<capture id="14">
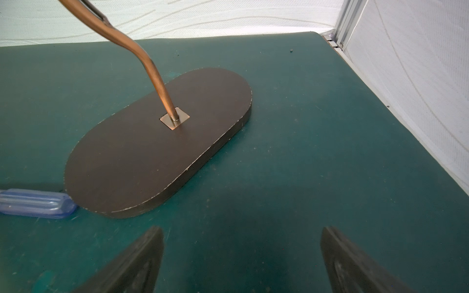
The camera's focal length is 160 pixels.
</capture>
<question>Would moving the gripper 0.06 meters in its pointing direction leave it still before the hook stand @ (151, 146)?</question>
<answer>yes</answer>
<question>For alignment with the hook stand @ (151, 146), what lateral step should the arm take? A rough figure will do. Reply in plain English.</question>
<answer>0.09 meters to the left, roughly.</answer>
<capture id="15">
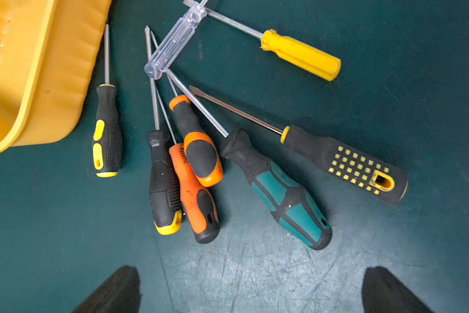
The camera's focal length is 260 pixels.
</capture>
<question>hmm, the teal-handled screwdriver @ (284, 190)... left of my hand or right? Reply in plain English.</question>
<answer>Looks like right.</answer>
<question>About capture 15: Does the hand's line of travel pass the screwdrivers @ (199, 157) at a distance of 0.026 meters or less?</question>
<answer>no</answer>
